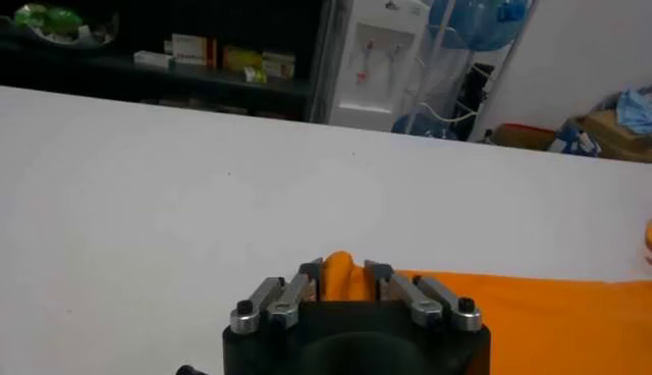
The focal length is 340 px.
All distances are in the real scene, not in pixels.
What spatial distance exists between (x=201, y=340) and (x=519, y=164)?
387 millimetres

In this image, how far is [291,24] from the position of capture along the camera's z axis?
1.519 meters

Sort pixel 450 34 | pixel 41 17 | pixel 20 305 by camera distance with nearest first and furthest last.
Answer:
pixel 20 305 → pixel 41 17 → pixel 450 34

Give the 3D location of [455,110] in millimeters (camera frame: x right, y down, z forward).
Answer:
(675, -426, 1776)

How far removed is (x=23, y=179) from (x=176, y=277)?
0.138 m

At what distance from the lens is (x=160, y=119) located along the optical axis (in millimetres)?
319

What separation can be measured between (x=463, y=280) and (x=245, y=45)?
1.518m

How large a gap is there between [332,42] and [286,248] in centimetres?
131.7

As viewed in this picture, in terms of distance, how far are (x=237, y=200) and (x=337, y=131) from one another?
158 millimetres

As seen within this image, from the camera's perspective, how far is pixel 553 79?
1902 millimetres

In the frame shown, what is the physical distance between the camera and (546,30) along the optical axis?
5.639 feet

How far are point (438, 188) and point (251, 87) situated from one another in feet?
3.849

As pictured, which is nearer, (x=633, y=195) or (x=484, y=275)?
(x=484, y=275)

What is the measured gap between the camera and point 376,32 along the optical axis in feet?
4.119

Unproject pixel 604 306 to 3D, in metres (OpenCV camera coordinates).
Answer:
(0.199, 0.083, 0.239)

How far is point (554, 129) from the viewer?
6.977 ft

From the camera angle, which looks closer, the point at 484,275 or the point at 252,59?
the point at 484,275

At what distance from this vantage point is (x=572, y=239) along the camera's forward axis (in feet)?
0.973

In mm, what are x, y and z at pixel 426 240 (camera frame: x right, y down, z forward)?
(75, 39, 258)

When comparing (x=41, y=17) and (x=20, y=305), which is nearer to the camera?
(x=20, y=305)

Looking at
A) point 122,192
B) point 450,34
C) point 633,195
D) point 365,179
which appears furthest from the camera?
point 450,34

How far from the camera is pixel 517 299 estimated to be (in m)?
0.230

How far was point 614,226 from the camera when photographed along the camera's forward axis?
0.330 metres
